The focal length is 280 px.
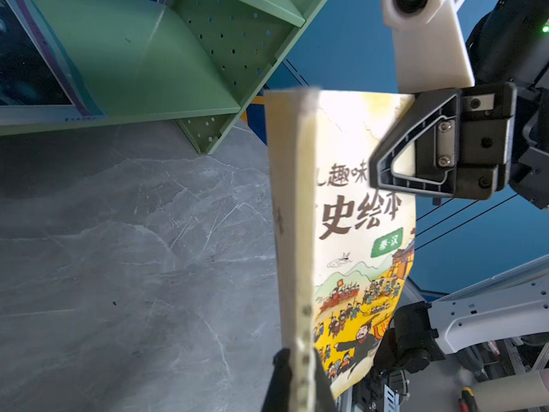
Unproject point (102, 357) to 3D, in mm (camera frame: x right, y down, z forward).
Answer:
(-168, 141, 294)

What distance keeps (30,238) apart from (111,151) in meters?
0.152

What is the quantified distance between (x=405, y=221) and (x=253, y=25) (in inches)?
13.98

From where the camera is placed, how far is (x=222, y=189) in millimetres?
516

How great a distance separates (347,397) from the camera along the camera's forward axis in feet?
1.464

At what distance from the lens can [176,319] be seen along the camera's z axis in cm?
35.3

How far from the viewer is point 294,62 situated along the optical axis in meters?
0.640

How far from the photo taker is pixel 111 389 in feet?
0.935

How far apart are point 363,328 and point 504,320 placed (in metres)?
0.294

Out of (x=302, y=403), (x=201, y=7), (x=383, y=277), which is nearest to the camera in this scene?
(x=302, y=403)

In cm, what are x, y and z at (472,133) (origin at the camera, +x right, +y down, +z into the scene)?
(12.9, -4.5, 17.1)

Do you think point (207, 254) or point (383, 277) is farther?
point (207, 254)

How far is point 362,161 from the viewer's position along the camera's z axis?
0.149 m

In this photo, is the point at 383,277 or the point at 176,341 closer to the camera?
the point at 383,277

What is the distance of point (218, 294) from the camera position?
1.326 feet

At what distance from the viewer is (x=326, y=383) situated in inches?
2.94

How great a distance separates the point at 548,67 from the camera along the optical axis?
0.195 metres

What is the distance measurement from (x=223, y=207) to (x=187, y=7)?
301mm

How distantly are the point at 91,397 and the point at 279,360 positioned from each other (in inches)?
11.15

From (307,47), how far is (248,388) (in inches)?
24.10

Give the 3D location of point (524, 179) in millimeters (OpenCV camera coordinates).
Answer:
(218, -21, 223)

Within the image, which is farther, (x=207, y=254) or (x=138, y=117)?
(x=207, y=254)

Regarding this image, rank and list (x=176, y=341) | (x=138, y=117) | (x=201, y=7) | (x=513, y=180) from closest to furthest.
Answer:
(x=513, y=180)
(x=138, y=117)
(x=176, y=341)
(x=201, y=7)
